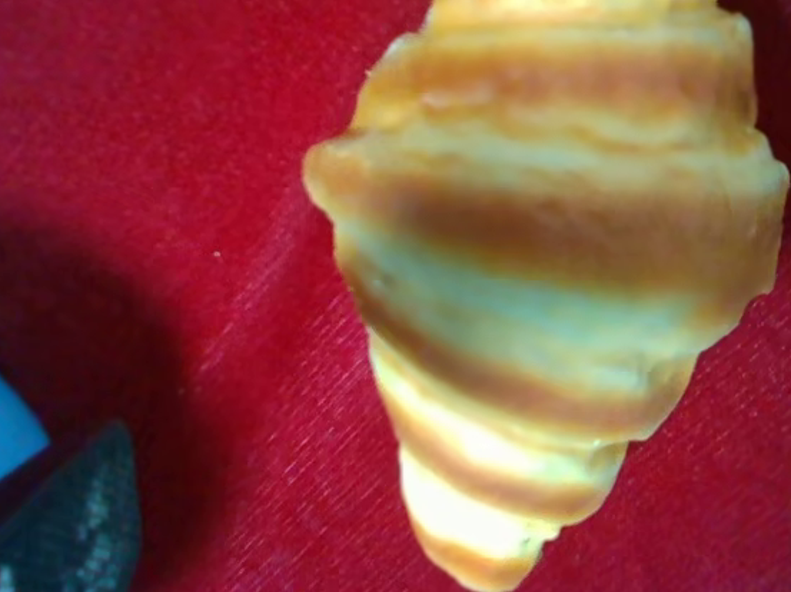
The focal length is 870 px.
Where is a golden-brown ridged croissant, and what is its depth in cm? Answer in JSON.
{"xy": [548, 240], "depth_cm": 13.0}
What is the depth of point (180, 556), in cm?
21.8
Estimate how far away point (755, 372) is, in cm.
19.2
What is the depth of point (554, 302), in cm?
13.4
